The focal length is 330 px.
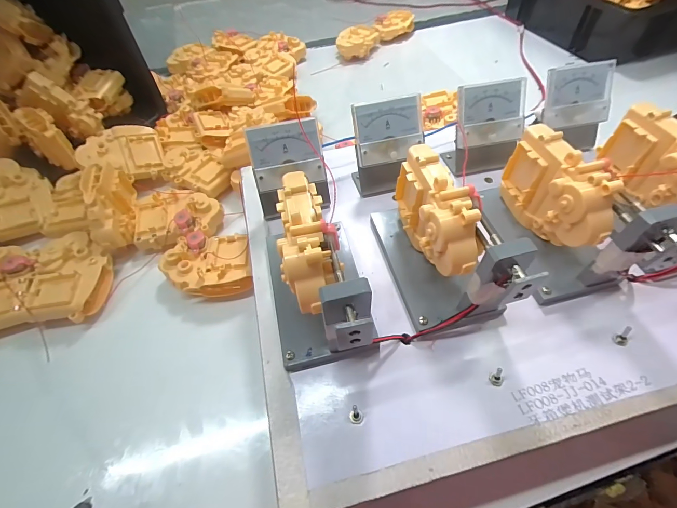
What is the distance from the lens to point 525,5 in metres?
0.681

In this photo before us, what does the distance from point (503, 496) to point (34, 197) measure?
568mm

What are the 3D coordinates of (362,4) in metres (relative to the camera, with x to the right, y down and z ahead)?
(0.058, -0.609, 0.817)

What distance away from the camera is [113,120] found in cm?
51.7

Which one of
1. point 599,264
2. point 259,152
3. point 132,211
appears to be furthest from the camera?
point 132,211

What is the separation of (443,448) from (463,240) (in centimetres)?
12.8

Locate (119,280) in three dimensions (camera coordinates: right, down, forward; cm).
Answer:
(-23.9, 2.9, 36.5)

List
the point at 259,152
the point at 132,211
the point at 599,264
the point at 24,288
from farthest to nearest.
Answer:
1. the point at 132,211
2. the point at 24,288
3. the point at 259,152
4. the point at 599,264

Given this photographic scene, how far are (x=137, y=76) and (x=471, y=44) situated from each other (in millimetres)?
610

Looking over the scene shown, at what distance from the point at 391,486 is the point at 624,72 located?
2.508 ft

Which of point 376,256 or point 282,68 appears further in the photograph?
point 282,68

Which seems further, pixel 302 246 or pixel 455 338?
pixel 455 338

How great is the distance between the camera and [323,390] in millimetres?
227

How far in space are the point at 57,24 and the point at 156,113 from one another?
15.4 centimetres

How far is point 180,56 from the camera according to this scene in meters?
0.620

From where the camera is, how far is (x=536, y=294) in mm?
258

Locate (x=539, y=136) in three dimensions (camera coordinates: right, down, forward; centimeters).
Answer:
(15.3, -8.9, 25.4)

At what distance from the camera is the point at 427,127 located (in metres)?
0.475

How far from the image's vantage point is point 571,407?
21.4cm

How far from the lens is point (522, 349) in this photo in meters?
0.239

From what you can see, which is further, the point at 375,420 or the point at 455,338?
the point at 455,338

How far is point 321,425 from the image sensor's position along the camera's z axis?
21.4 cm

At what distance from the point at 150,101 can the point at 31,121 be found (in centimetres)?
16.6
